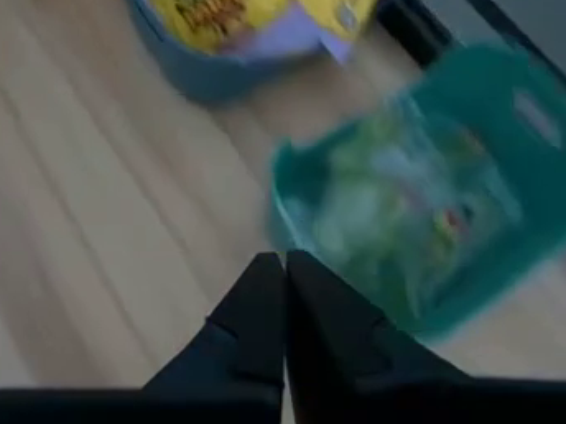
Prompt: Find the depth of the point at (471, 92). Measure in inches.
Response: Roughly 11.6 inches.

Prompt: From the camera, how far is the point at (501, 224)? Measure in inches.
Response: It's roughly 11.5 inches from the lens.

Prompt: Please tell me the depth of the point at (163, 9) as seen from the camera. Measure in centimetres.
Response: About 26.1 centimetres from the camera.

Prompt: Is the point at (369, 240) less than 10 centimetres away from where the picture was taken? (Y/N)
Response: N

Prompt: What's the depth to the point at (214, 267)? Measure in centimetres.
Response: The point at (214, 267) sits about 27.0 centimetres away.

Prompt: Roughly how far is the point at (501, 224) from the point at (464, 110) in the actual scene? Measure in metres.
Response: Just about 0.063 metres.

